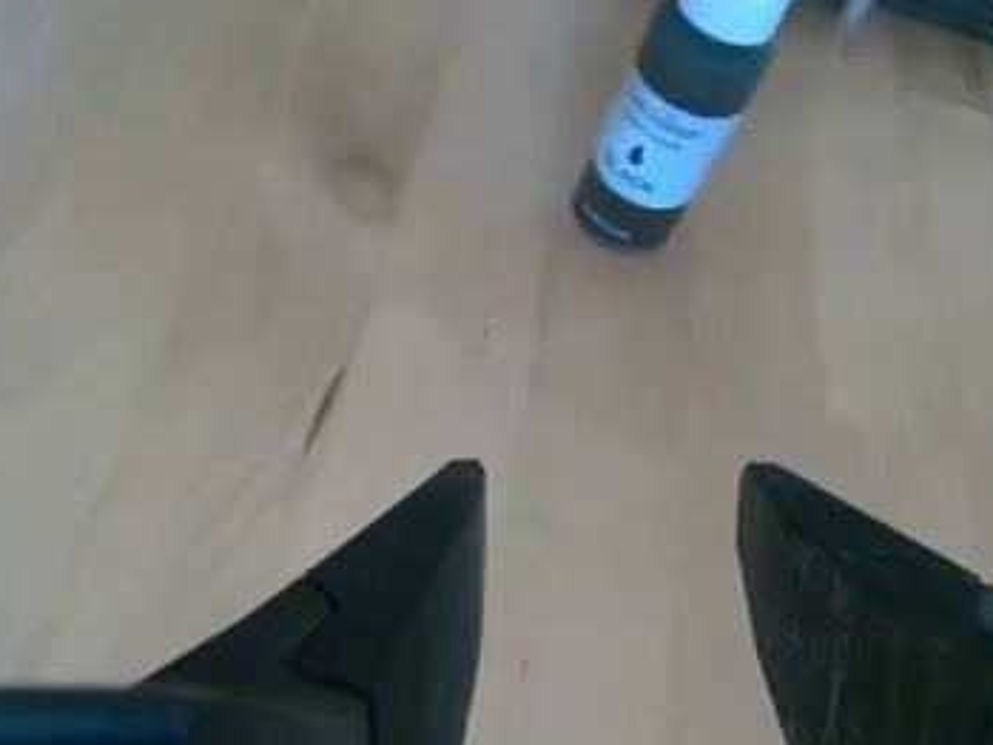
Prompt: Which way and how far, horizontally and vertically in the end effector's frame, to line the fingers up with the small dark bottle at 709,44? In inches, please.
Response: Right by 1.4 inches, then up by 2.1 inches

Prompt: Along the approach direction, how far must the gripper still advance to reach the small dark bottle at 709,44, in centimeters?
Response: ~15.2 centimeters

